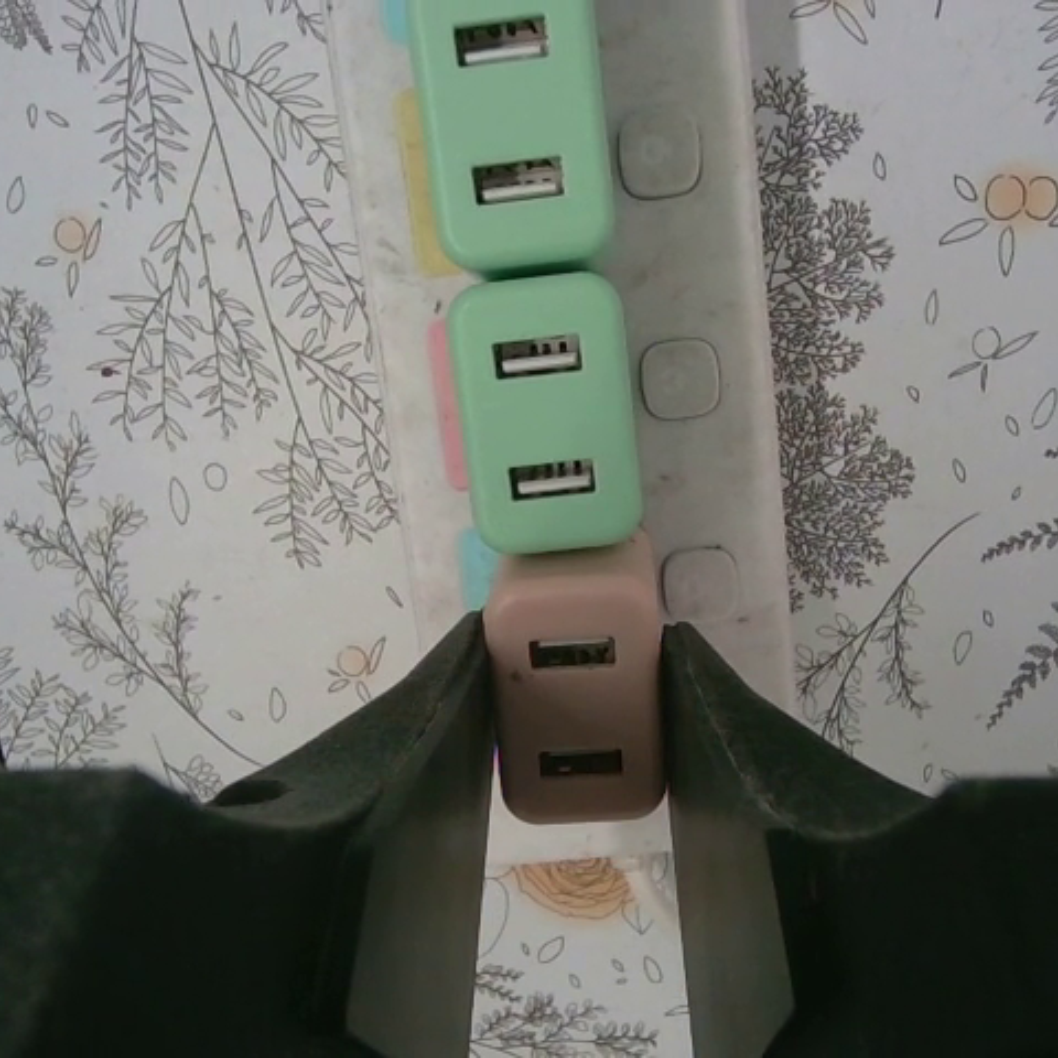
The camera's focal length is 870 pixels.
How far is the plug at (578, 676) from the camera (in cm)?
13.1
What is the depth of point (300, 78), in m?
0.188
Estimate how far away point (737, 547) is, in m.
0.172
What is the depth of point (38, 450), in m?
0.207
